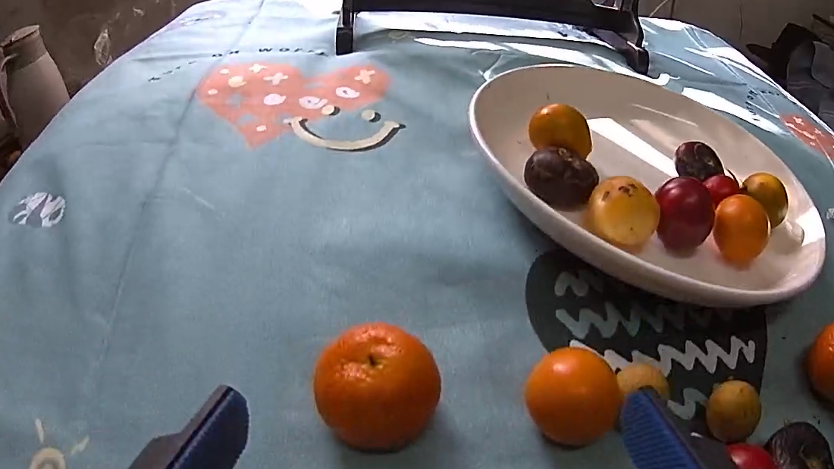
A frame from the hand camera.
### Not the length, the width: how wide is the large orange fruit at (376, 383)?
My estimate is 1.7 inches.

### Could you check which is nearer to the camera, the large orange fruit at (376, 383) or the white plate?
Should be the large orange fruit.

